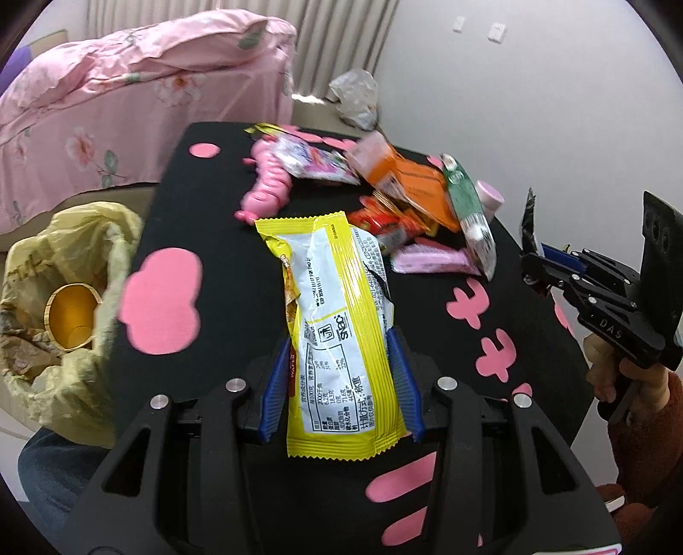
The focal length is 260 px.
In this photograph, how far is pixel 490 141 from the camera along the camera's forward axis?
73.1 centimetres

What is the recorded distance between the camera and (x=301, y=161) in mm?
261

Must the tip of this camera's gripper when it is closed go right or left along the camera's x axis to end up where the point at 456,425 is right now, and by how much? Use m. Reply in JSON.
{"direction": "right", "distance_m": 0.032}

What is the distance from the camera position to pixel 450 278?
264 mm

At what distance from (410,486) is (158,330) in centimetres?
19.1

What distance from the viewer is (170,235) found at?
0.189 meters

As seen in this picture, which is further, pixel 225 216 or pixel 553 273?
pixel 225 216

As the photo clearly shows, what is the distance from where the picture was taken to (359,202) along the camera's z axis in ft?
0.989

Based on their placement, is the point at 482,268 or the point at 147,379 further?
the point at 482,268

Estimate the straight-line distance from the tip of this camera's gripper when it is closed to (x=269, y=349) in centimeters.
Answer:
5.5

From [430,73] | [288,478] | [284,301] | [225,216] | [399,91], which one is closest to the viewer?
[288,478]

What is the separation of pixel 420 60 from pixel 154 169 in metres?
1.444

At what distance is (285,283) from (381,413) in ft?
0.233

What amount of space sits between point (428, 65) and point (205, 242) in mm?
1475

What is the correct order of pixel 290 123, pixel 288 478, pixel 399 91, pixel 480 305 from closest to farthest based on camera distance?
pixel 288 478, pixel 480 305, pixel 290 123, pixel 399 91

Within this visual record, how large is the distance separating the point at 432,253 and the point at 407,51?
5.612ft

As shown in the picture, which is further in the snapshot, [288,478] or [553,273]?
[553,273]

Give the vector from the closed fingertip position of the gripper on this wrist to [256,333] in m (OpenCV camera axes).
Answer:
(-0.053, 0.005, 0.033)

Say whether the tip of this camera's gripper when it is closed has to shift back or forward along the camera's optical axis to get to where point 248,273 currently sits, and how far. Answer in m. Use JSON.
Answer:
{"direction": "forward", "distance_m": 0.061}

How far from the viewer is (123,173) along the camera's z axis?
43.8 cm

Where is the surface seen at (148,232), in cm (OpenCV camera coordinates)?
(-16.7, -3.6, 18.5)

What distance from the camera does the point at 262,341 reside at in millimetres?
161

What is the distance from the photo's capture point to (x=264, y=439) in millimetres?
62

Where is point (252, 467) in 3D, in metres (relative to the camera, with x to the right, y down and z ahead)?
(-0.047, 0.107, 0.109)

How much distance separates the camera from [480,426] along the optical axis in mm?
54

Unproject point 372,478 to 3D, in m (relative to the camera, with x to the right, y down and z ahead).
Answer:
(0.020, 0.124, 0.121)

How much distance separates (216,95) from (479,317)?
1.820 feet
